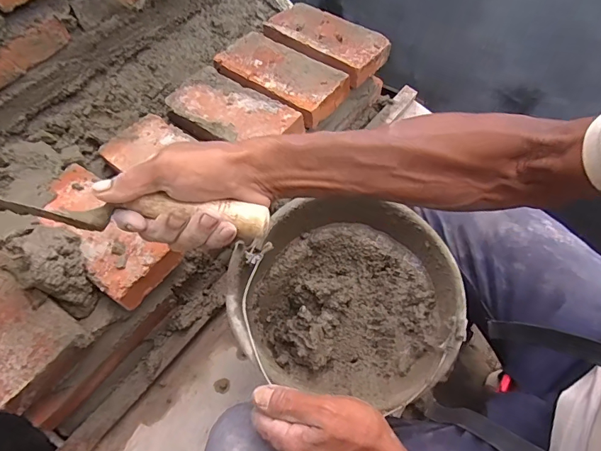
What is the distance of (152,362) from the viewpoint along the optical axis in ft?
1.709

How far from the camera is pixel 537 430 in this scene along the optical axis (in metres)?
0.416

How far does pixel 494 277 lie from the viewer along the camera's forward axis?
0.515 m

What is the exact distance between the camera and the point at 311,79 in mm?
622

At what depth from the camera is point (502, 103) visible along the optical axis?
4.651 ft

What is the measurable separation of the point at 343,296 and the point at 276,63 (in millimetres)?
374

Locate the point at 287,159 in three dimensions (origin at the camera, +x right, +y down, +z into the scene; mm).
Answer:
(-11, -57, 355)

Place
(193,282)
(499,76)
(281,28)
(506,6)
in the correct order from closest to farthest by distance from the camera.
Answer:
(193,282) → (281,28) → (506,6) → (499,76)

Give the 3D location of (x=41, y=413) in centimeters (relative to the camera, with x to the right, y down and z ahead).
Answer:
(-27.9, 20.2, 44.7)

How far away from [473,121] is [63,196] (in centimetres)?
47.2

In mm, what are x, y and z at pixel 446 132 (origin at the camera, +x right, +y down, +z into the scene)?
(120, -76, 341)

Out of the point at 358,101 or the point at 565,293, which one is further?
the point at 358,101

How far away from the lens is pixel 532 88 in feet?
4.302

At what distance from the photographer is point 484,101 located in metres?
1.481

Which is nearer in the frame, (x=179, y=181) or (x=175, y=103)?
(x=179, y=181)

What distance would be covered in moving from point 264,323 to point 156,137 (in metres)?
0.291

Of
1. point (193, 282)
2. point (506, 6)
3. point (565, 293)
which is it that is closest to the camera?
point (565, 293)

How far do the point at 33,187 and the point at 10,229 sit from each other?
6.2 cm

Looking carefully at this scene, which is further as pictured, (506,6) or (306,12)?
(506,6)

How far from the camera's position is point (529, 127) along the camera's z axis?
1.091ft

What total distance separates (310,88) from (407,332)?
1.196 feet

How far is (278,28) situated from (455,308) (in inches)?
20.86

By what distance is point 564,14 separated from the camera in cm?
120.1
